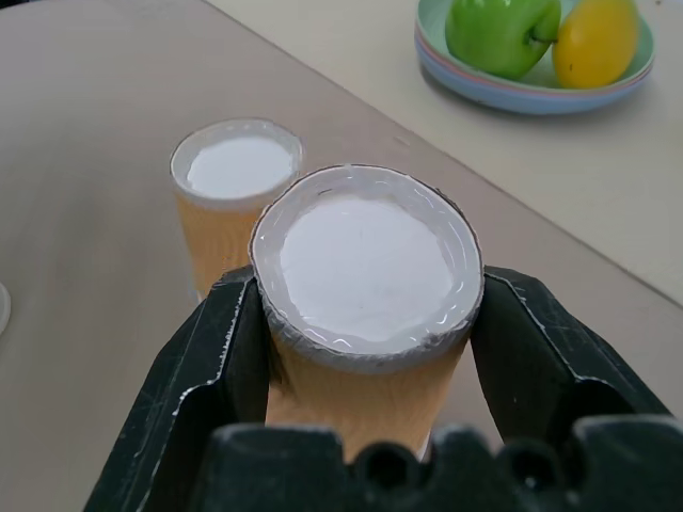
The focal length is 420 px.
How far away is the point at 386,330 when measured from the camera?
0.259ft

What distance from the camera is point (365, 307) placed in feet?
0.271

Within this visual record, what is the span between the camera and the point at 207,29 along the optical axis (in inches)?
17.84

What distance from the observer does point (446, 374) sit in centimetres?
8.9

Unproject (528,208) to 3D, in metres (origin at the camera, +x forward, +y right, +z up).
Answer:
(0.284, 0.131, 0.032)

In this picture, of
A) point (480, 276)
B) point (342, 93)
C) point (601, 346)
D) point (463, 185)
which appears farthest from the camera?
point (342, 93)

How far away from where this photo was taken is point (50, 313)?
0.223 metres

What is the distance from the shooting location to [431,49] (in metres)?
0.339

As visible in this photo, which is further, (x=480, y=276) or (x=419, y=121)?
(x=419, y=121)

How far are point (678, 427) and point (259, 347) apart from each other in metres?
0.067

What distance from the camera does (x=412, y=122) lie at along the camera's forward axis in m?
0.346

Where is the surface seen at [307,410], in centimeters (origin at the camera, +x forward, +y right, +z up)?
(9.1, -0.6, -3.4)

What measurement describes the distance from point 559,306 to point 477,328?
0.020 meters

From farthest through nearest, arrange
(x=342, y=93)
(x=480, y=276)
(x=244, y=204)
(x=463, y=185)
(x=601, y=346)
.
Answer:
(x=342, y=93) → (x=463, y=185) → (x=244, y=204) → (x=480, y=276) → (x=601, y=346)

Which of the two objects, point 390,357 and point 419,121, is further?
point 419,121

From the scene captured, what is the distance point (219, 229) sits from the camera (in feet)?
0.526

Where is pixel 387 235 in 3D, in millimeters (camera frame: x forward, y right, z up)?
(95, 12, 5)

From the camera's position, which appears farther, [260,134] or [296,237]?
[260,134]

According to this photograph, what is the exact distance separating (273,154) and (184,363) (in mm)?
129

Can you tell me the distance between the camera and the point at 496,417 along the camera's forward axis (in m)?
0.080

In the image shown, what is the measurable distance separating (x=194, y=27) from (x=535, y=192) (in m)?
0.394

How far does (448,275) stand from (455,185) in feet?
0.740

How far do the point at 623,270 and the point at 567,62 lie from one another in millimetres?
164
